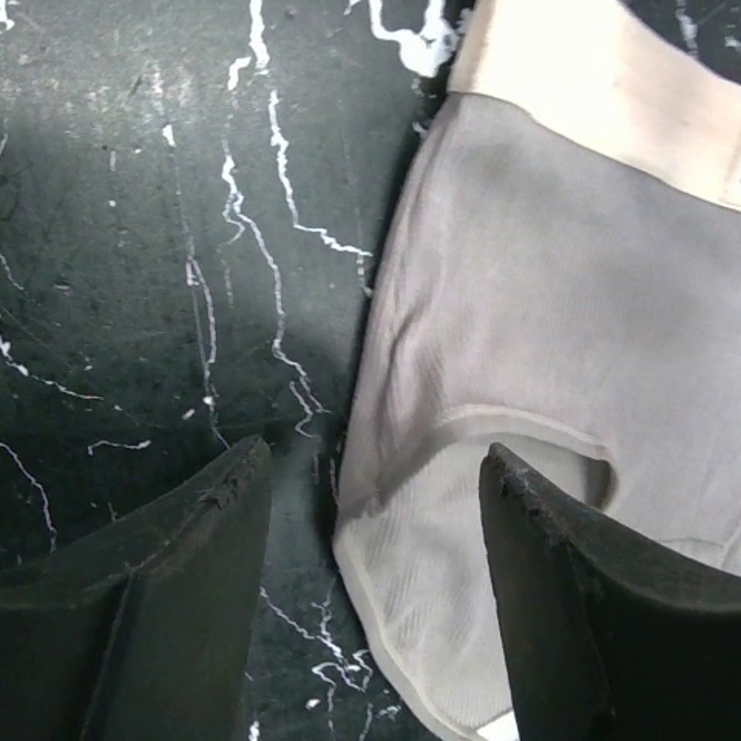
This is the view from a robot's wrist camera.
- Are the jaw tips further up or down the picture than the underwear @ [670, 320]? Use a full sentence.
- In the picture, the jaw tips appear further down.
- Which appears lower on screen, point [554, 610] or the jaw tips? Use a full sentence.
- Point [554, 610] is lower in the image.
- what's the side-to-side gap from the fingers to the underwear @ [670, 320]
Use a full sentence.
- The side-to-side move that centers the gripper on the underwear @ [670, 320] is 10.0 cm right.
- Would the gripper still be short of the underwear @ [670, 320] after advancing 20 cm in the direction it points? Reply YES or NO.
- NO
